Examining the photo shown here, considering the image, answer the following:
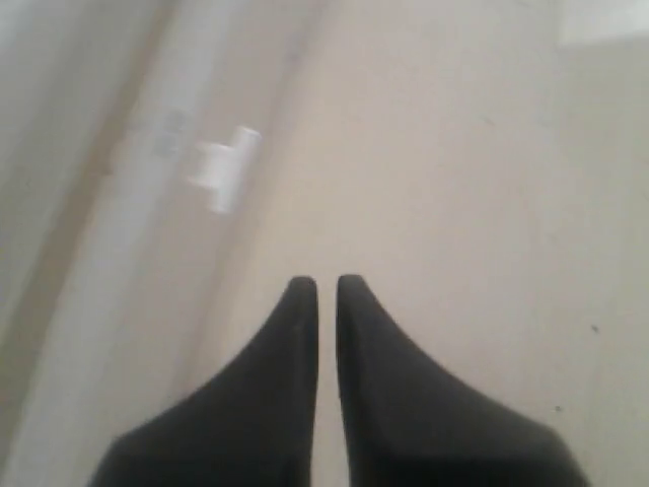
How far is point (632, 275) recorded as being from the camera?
6.14 inches

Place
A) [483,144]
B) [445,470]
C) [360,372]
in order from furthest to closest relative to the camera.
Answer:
[483,144] > [360,372] > [445,470]

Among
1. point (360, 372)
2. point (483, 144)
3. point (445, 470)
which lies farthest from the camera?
point (483, 144)

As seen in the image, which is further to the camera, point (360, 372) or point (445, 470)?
point (360, 372)

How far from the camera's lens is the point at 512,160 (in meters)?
0.18

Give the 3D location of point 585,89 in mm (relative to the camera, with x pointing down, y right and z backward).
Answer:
(-46, 91, -175)

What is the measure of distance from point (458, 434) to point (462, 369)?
112 millimetres

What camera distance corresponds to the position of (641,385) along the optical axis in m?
0.15

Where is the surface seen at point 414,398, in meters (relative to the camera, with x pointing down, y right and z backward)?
(0.026, 0.013, -0.072)

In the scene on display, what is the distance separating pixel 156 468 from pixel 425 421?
1.29 inches

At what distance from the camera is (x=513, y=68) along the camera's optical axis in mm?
185

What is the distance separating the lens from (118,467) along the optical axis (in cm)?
5.1

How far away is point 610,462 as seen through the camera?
0.15 m

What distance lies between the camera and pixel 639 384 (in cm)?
14.7

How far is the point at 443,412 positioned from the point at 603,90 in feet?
0.49

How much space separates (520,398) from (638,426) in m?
0.03

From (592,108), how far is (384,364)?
0.452 ft

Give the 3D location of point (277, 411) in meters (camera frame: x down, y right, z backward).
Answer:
(0.026, -0.006, -0.067)

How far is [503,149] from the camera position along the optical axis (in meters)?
0.18

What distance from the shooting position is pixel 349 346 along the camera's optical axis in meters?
0.09

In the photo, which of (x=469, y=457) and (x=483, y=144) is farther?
(x=483, y=144)

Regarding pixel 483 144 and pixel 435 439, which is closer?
pixel 435 439

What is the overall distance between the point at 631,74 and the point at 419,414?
159 millimetres
